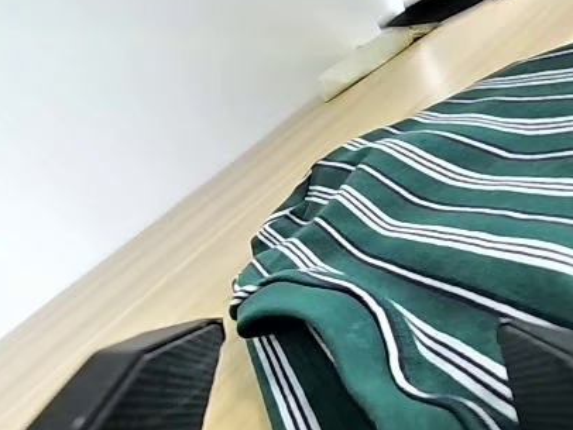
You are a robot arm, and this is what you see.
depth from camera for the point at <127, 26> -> 72.9 cm
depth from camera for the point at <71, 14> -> 68.5 cm
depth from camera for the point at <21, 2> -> 65.1 cm
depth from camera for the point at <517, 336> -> 7.6 cm
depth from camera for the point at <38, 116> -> 65.9 cm
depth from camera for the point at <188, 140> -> 77.4 cm
